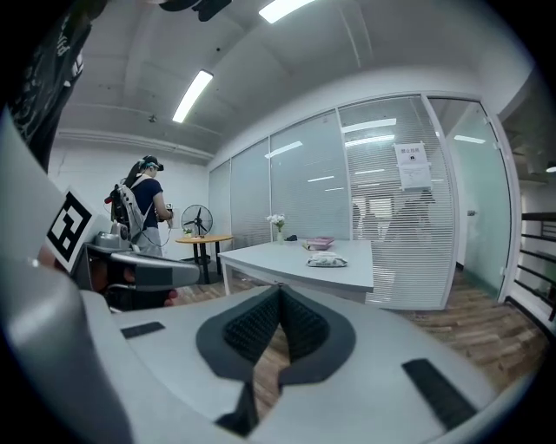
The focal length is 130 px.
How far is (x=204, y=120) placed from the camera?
2667mm

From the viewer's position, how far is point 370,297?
1.16 meters

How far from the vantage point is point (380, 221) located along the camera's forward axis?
113.3cm

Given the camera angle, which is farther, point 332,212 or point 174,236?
point 174,236

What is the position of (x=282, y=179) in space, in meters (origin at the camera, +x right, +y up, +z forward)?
(0.040, 0.618, 1.840)

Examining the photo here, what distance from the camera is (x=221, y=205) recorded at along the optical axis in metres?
2.92

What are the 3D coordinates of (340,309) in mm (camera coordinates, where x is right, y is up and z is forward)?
(33, -49, 62)

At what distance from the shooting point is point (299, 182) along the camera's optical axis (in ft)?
5.52

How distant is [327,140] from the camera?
1.43 m

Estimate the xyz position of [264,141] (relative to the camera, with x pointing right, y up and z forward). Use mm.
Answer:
(-268, 1389, 2058)

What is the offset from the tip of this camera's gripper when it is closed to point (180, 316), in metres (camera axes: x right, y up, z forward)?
(-0.041, 0.007, -0.060)

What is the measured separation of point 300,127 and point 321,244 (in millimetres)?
1668

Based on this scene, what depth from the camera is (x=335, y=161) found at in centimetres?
138.2

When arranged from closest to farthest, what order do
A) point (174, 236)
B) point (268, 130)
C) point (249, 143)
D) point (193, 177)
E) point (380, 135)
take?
point (380, 135) → point (268, 130) → point (249, 143) → point (174, 236) → point (193, 177)

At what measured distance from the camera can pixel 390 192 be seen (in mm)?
1061

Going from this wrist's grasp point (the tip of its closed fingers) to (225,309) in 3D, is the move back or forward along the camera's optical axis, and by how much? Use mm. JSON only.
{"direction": "back", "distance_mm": 45}

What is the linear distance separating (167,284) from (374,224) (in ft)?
4.96

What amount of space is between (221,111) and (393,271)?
4397mm

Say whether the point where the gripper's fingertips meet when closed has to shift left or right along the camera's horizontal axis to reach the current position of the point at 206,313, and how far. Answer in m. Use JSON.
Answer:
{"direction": "left", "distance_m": 0.031}

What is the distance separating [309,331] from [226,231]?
2.99 metres

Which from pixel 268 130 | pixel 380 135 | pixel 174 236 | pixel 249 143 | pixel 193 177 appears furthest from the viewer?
pixel 193 177

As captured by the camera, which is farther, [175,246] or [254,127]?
[175,246]

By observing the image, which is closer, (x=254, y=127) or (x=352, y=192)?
(x=352, y=192)

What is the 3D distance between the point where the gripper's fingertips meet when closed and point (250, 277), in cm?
241.4

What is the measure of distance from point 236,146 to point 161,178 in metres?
2.07

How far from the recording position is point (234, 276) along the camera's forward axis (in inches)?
88.86

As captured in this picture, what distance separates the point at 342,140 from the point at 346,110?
457mm
